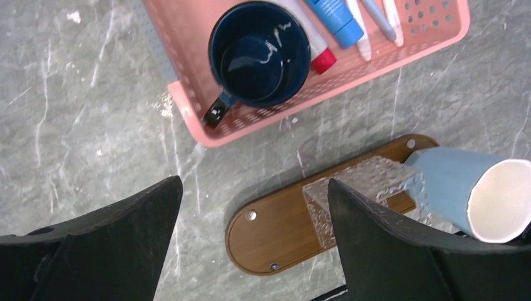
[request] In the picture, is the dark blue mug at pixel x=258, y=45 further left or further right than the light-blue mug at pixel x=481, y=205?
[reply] Left
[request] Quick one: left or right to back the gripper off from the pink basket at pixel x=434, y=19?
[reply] Left
